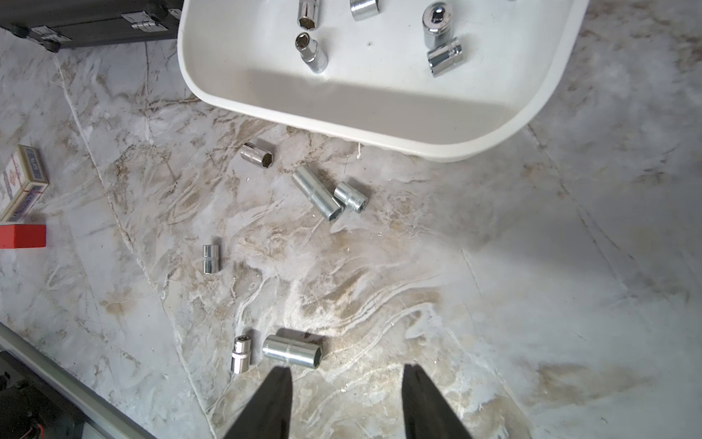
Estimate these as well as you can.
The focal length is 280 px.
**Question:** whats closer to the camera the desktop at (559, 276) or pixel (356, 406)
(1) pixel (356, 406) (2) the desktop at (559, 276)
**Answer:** 2

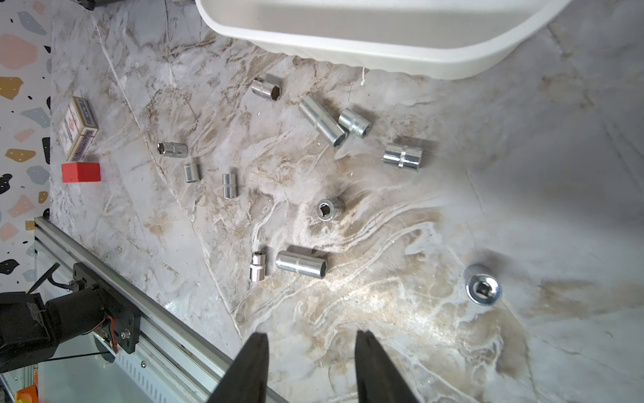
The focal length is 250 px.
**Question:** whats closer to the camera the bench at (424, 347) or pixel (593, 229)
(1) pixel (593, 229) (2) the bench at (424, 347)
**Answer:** 1

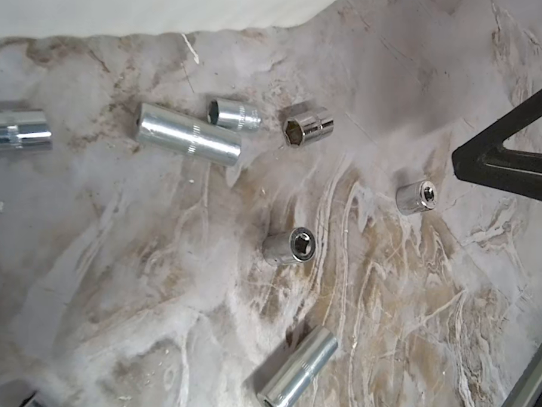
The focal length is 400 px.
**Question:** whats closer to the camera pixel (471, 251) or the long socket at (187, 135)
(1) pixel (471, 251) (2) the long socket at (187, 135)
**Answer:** 2

